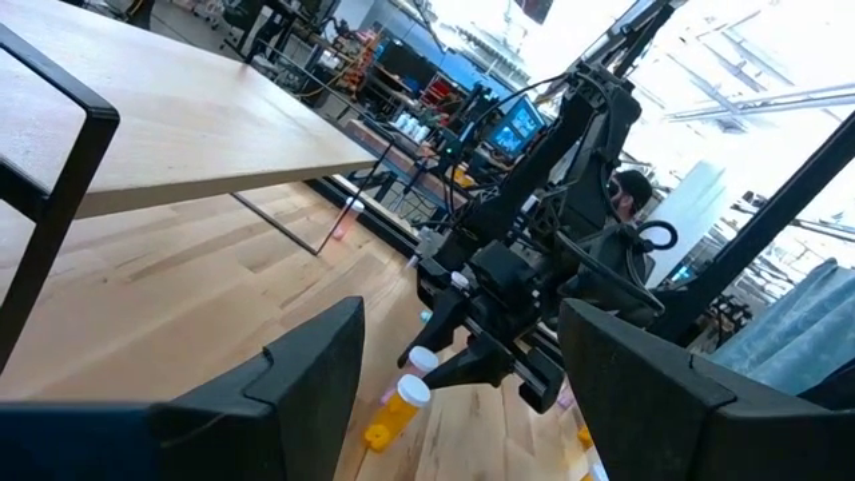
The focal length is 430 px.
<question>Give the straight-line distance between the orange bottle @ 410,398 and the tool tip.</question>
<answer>23.0 centimetres.</answer>
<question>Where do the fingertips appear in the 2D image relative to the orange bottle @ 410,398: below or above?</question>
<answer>Above.</answer>
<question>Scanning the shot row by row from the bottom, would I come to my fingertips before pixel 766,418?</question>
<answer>No.</answer>
